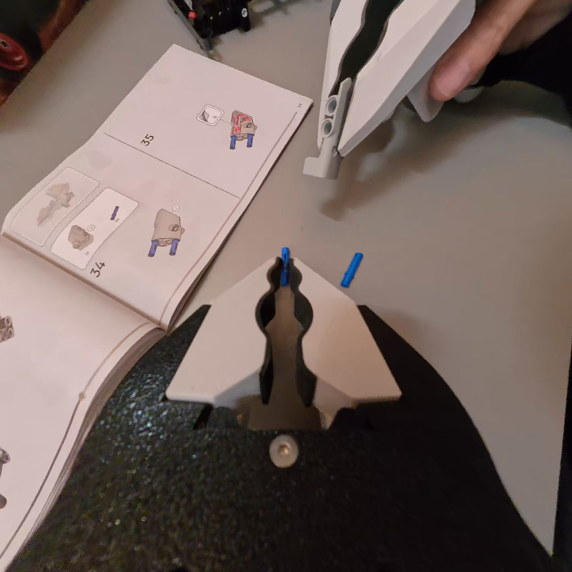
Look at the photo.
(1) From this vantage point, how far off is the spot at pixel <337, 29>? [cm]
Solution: Approx. 11.4 cm
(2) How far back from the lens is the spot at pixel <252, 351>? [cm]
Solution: Approx. 7.7 cm
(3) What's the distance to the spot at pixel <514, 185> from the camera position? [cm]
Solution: Approx. 16.9 cm
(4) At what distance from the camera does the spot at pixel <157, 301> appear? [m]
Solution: Approx. 0.143 m
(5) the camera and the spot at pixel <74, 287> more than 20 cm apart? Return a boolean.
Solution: False
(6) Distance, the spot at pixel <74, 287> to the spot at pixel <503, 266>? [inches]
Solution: Approx. 10.1 in
